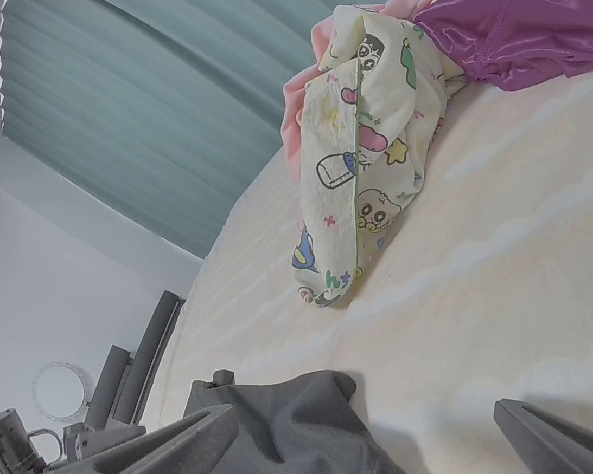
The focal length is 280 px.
In this image, the depth of point [344, 446] is roughly 10.8 cm.
The distance from the camera to point [125, 285] is 243.8 cm.
Seen from the camera, point [330, 294] lies at a depth of 18.9 cm.
